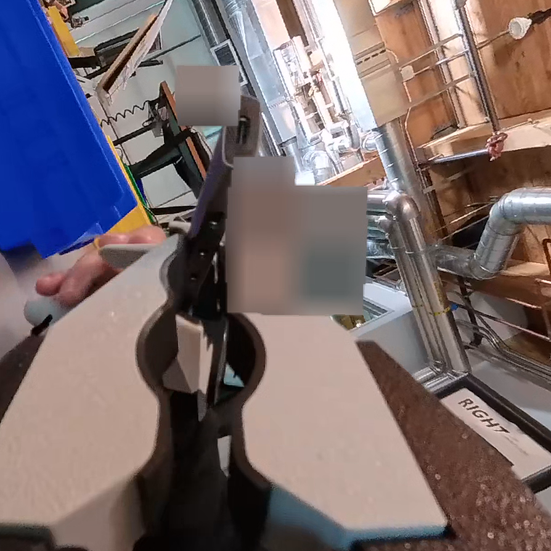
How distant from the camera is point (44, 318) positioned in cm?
27.7

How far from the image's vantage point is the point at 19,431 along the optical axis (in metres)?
0.07

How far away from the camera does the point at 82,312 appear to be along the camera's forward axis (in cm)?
9.8

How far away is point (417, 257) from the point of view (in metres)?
4.04

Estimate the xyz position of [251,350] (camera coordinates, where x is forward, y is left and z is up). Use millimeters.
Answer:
(99, 6, -15)

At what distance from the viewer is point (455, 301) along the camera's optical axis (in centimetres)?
453.2

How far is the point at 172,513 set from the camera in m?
0.32

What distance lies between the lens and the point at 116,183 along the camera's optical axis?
13.67 inches

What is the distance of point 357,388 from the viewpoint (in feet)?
0.29

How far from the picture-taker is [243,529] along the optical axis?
0.08 meters
